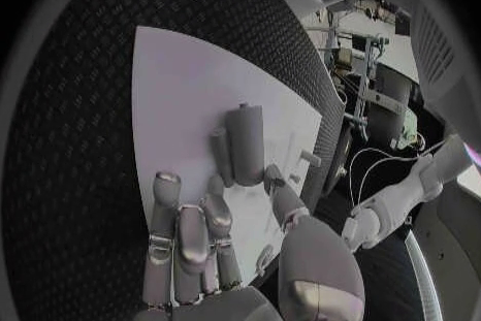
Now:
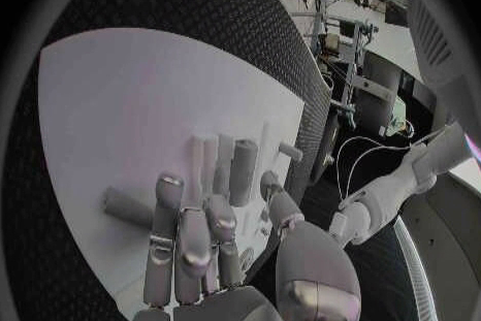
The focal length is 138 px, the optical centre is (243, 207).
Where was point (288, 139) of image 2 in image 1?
[307, 147]
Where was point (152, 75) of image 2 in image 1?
[218, 82]
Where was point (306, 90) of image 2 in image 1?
[320, 101]
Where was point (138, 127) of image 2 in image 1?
[205, 119]
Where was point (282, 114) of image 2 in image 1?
[302, 124]
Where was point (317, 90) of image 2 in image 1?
[330, 102]
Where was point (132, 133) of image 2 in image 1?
[200, 123]
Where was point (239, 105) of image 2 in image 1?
[273, 115]
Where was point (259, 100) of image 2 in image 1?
[286, 112]
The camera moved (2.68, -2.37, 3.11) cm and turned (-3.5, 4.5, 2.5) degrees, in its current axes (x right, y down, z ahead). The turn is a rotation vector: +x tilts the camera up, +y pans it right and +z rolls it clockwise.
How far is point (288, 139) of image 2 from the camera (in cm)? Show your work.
Same point in image 1: (307, 147)
Lens distortion: too large to triangulate
Estimated depth ≈ 26.4 cm
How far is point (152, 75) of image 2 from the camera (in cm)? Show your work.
Same point in image 1: (218, 82)
Lens distortion: too large to triangulate
Estimated depth ≈ 6.4 cm
